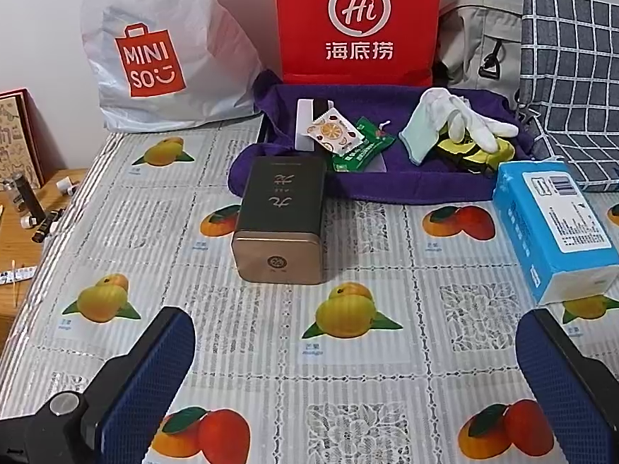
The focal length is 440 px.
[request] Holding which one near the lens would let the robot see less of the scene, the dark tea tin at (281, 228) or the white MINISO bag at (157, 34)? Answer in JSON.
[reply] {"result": "the white MINISO bag"}
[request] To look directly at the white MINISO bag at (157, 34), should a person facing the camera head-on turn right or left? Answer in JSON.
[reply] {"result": "right"}
